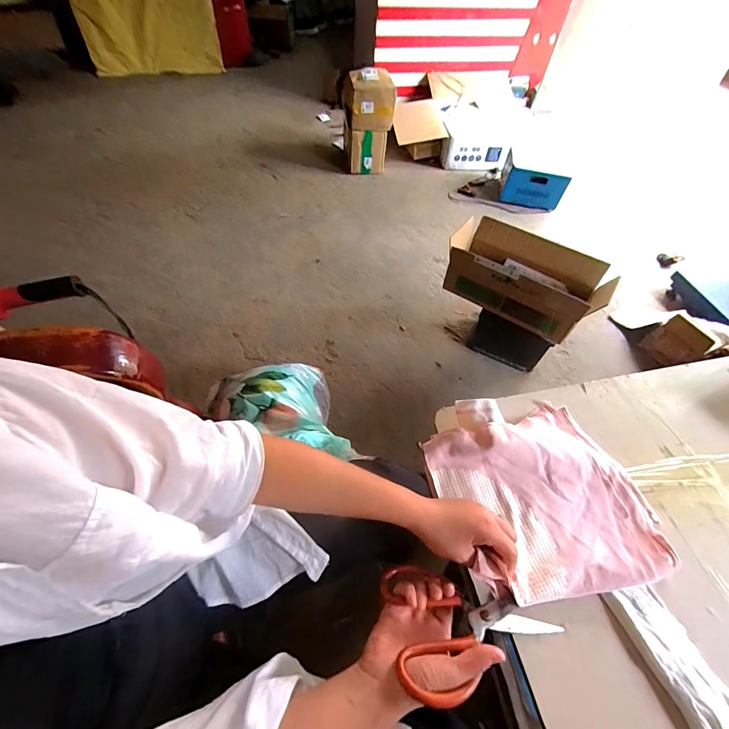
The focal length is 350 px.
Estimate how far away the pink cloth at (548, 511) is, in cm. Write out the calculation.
Opposite edges: (496, 409), (628, 588)
Physical size ~ 30.2 cm
Size in the image = sqrt((628 - 496)**2 + (588 - 409)**2) = 222 px
Depth = focal length * physical size / size in the image = 350 * 30.2 / 222 = 47.6 cm
